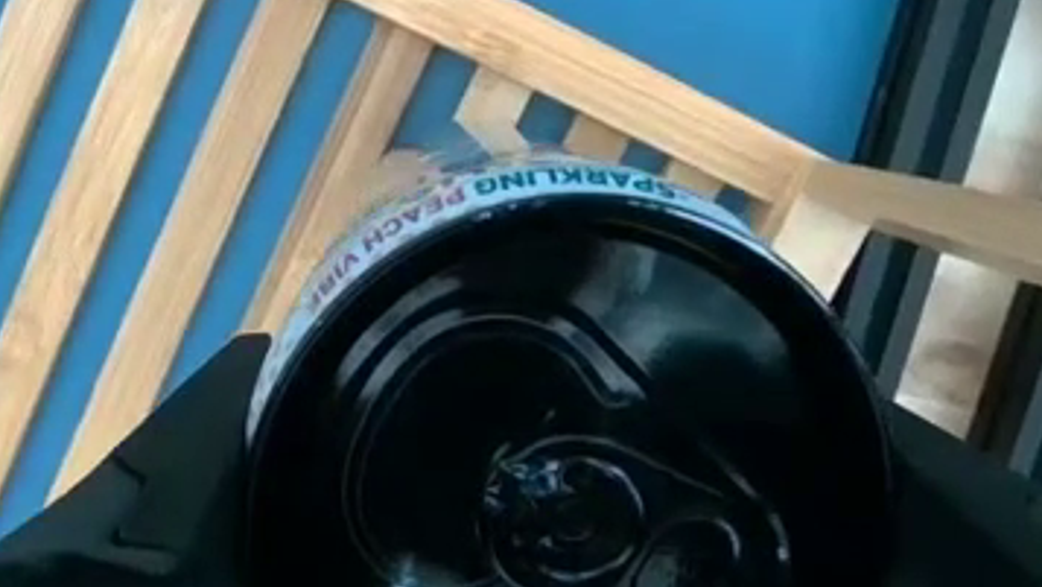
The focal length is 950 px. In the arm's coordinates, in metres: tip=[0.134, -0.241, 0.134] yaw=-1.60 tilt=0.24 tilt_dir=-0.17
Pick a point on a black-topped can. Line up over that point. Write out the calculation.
Black-topped can: at (570, 486)
Spot straight below the gripper: (563, 413)
Error right in the image ≈ -0.003 m
Error up in the image ≈ 0.004 m
Image right, in the arm's axes = (cos(yaw), sin(yaw)) = (cos(-1.60), sin(-1.60)) = (-0.029, -1.000)
Image up, in the arm's axes = (-sin(yaw), cos(yaw)) = (1.000, -0.029)
Move = error right × image right + error up × image up = -0.003 × (-0.029, -1.000) + 0.004 × (1.000, -0.029) = (0.004, 0.003) m
New position = tip + move = (0.134, -0.241) + (0.004, 0.003) = (0.138, -0.238) m
Length of the move = √(0.004² + 0.003²) = 0.005 m
Lined up before the move (within 0.02 m)? 0.005 < 0.02, so yes
